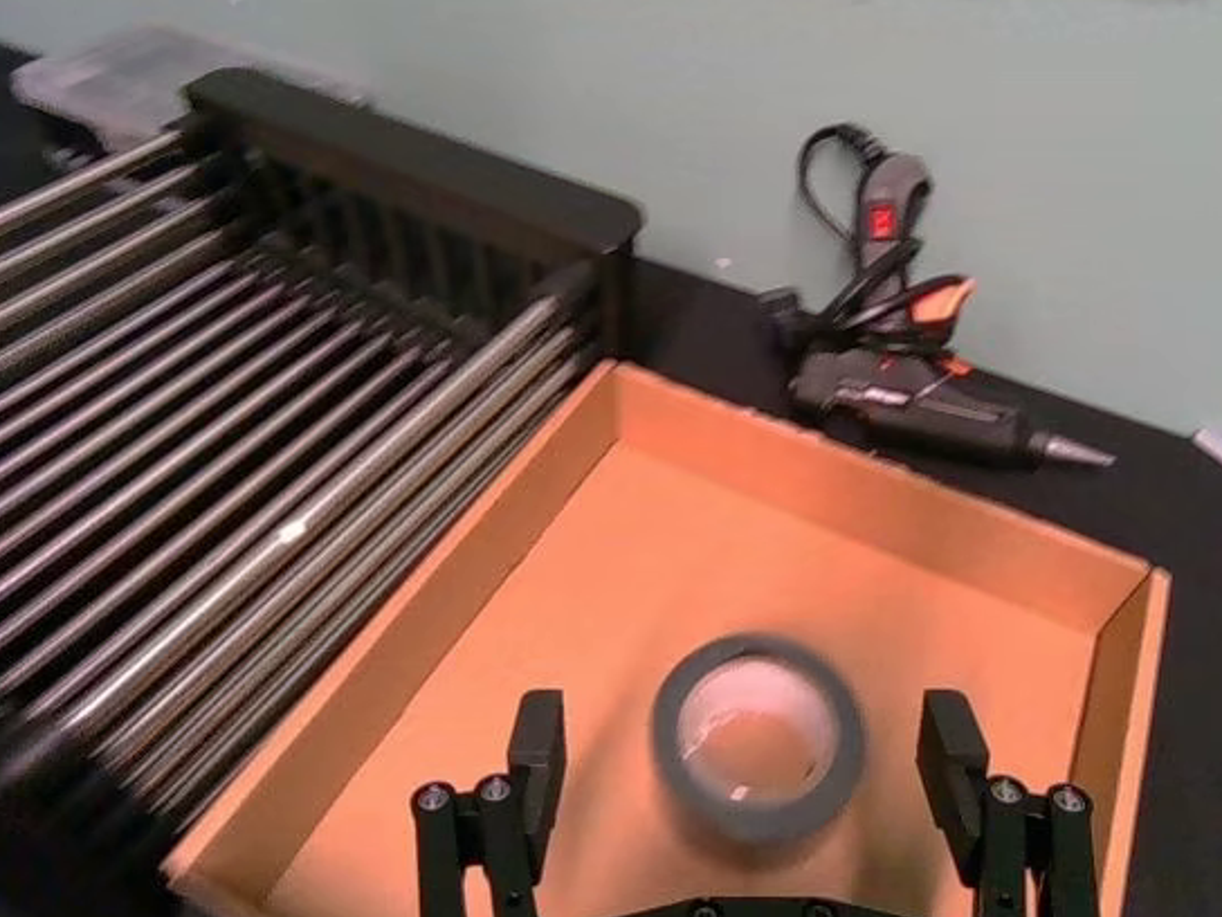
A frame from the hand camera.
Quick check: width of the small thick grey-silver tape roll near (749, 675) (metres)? 0.059 m.
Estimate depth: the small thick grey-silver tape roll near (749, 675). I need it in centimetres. 26.0 cm.
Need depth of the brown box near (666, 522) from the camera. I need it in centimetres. 32.5 cm.
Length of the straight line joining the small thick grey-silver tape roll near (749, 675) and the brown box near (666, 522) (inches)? 3.2 in.
